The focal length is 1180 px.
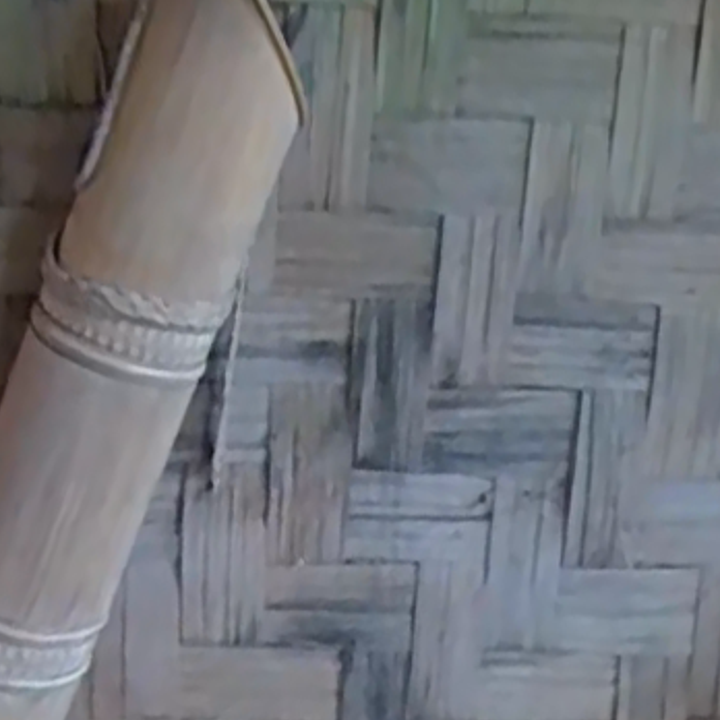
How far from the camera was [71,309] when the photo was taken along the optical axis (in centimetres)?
47.7

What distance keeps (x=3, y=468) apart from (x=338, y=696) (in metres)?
0.217

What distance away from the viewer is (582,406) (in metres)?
0.580

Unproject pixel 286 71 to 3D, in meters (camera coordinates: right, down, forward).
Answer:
(-0.029, -0.114, 0.465)

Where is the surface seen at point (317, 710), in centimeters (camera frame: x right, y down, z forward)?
(-2.2, 18.3, 61.6)

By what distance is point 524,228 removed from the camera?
55.8 centimetres

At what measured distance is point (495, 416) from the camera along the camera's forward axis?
58.2cm

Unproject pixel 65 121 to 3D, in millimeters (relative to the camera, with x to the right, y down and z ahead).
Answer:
(-131, -106, 526)

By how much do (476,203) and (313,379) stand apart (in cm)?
11.5

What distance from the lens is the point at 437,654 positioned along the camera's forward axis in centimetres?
61.2

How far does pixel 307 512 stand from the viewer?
591mm

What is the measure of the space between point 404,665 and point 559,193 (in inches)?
9.99

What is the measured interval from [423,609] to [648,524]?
12.3cm

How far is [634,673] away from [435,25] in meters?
0.344

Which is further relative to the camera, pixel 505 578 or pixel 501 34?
pixel 505 578

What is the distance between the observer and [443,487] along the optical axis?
0.593 metres

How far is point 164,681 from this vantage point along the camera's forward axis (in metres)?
0.611

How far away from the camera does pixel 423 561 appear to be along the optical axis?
60.2 centimetres

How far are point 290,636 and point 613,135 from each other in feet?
0.970
